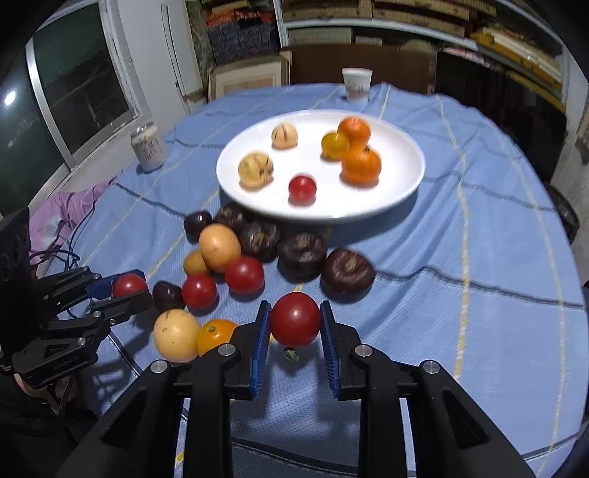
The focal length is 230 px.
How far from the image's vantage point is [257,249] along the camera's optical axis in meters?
0.194

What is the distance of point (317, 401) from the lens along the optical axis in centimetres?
12.7

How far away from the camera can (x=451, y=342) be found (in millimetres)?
136

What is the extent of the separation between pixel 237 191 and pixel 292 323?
0.180 metres

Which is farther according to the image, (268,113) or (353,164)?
(268,113)

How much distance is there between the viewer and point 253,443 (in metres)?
0.109

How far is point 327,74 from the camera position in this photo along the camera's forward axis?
1.049 meters

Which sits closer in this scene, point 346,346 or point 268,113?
point 346,346

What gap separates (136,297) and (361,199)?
0.759 feet

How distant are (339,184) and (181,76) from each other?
1.640m

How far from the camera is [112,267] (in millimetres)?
226

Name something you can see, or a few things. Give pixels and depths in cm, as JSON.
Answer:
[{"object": "white plate", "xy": [398, 146], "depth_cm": 26.7}, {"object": "small tomato", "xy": [302, 187], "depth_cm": 21.9}]

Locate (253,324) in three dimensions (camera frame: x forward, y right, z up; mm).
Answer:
(97, -19, -33)

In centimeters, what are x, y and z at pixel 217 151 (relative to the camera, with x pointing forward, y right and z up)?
(36.0, -14.0, 17.8)

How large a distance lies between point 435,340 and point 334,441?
4.11 inches

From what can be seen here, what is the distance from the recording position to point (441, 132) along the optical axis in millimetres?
344

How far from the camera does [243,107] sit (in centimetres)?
52.0

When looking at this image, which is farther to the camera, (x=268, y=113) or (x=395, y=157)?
(x=268, y=113)
